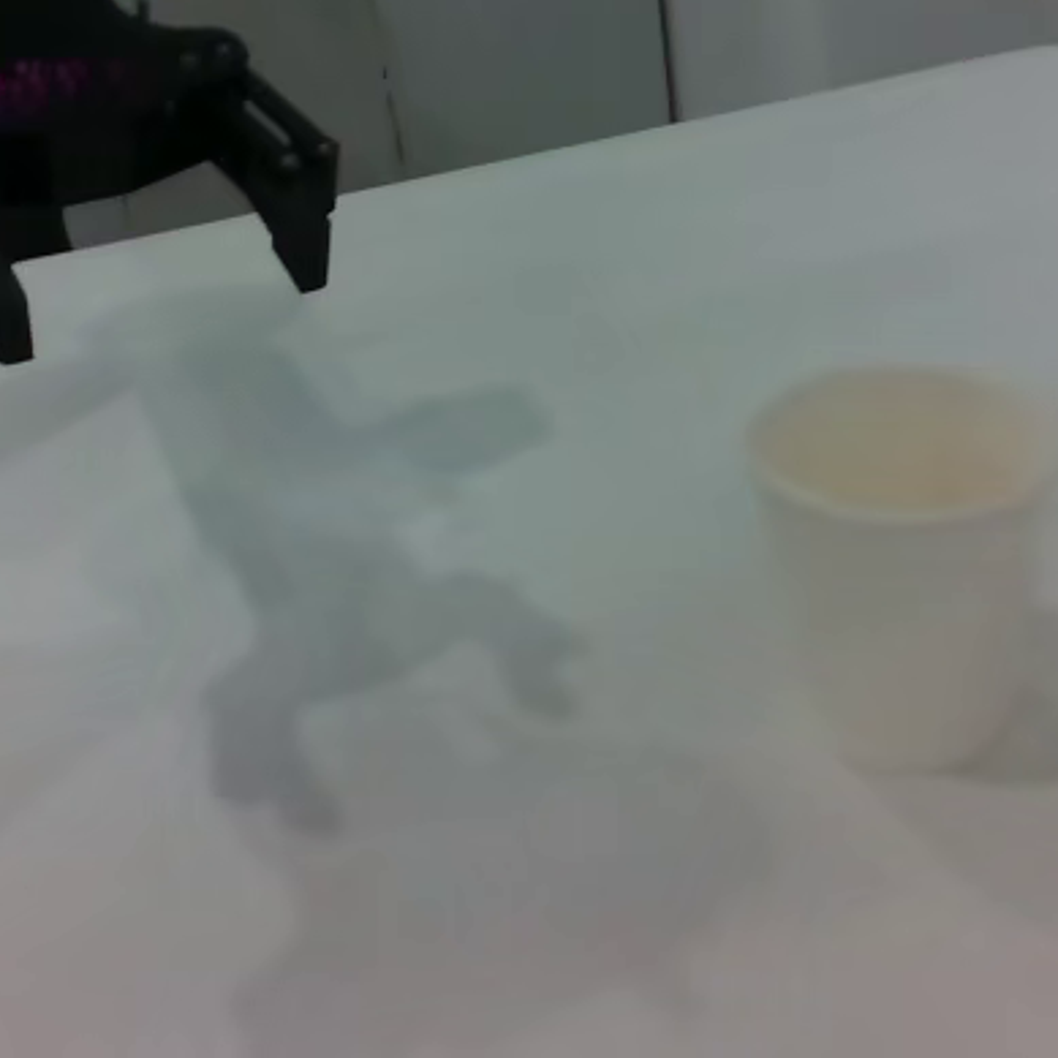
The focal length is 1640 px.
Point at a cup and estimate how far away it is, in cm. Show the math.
Pixel: (904, 480)
Edges: (905, 368), (905, 771)
Size in the image = 771 - 368 = 403 px
True size: about 10.3 cm
Distance = focal length * true size / size in the image = 1640 * 10.3 / 403 = 41.9 cm
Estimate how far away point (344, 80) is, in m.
2.08
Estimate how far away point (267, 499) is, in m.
0.58
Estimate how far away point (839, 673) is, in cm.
41.3
